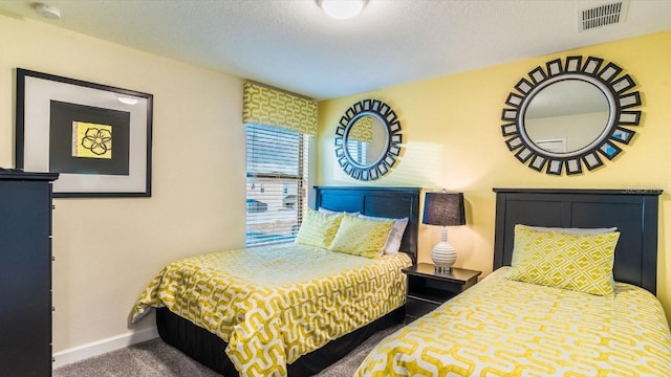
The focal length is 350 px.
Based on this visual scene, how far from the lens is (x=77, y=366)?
7.73ft

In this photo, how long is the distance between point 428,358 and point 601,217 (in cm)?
193

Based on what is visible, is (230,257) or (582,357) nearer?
(582,357)

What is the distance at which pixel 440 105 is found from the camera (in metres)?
3.21

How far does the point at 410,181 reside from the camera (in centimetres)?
343

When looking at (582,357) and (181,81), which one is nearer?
(582,357)

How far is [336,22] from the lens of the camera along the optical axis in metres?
2.17

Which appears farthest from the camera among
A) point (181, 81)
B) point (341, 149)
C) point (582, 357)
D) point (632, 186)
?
point (341, 149)

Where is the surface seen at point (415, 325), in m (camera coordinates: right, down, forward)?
(0.36, 0.62, 1.57)

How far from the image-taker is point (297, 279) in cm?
229

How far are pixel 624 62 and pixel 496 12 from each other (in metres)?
1.12

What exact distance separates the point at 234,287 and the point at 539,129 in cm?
252

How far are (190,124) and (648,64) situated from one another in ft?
11.3

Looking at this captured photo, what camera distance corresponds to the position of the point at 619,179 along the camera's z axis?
2.40 meters

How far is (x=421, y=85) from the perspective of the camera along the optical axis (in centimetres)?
333

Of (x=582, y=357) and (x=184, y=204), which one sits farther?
(x=184, y=204)

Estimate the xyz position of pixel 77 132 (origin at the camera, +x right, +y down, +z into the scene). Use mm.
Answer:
(-1793, -389, 2400)

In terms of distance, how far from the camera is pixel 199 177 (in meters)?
3.09

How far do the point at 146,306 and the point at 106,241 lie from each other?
58cm

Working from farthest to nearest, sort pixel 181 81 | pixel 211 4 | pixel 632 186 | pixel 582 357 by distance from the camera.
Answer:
pixel 181 81
pixel 632 186
pixel 211 4
pixel 582 357

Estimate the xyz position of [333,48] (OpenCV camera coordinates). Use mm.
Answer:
(-12, -1038, 2566)

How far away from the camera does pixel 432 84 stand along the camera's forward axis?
326 centimetres

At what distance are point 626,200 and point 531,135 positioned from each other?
30.0 inches
